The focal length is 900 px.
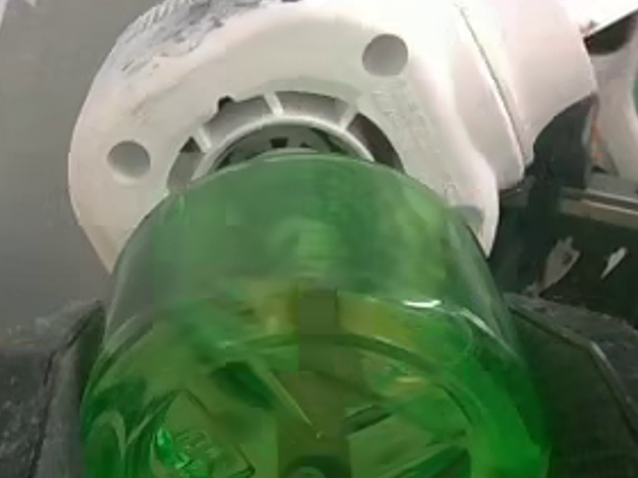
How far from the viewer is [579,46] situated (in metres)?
0.13

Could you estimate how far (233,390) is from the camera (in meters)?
0.08

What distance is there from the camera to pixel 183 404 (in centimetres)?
8.1

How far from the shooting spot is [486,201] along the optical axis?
131mm

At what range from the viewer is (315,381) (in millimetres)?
79

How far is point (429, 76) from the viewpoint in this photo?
12.0 cm

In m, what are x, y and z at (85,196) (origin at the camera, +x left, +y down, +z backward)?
(0.034, -0.006, -0.126)

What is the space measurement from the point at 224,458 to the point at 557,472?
30 mm

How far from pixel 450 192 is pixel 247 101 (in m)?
0.03

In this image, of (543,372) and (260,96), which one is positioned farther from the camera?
(260,96)

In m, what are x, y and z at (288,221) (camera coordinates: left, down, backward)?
(0.003, -0.002, -0.086)

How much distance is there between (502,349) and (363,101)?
1.94 inches

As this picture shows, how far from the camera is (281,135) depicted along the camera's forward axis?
12.0 cm

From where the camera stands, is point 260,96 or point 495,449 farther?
point 260,96

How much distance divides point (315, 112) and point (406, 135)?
13 mm

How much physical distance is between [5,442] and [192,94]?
6.2 cm

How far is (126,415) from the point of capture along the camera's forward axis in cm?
7.9

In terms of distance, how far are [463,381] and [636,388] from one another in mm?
14

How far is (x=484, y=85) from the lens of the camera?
0.417ft

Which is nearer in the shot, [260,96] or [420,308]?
[420,308]

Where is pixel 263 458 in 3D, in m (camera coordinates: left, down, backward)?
(0.006, 0.021, -0.085)
